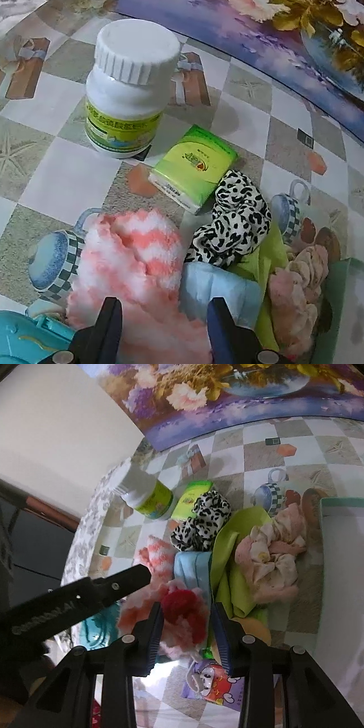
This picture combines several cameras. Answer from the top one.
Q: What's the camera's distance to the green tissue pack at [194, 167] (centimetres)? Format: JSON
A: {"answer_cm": 21.8}
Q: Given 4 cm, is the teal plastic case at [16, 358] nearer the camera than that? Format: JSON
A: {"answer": false}
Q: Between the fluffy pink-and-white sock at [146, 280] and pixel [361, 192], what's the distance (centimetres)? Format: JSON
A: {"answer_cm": 31.0}
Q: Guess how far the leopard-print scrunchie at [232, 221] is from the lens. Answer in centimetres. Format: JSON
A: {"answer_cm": 17.5}
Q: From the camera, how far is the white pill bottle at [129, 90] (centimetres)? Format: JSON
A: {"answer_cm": 16.1}
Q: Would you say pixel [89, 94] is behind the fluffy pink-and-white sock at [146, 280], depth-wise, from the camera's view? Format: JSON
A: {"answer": true}
